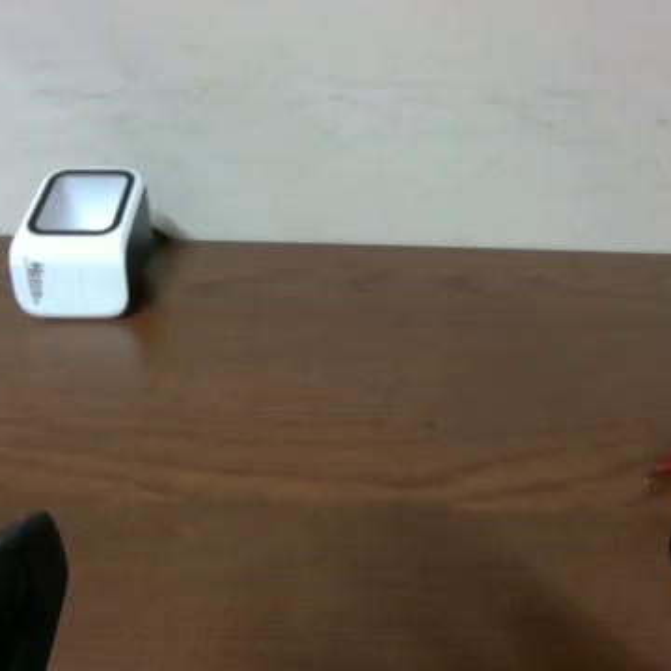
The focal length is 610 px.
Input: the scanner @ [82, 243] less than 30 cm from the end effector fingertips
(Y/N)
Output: N.
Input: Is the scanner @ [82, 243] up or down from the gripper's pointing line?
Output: Down.
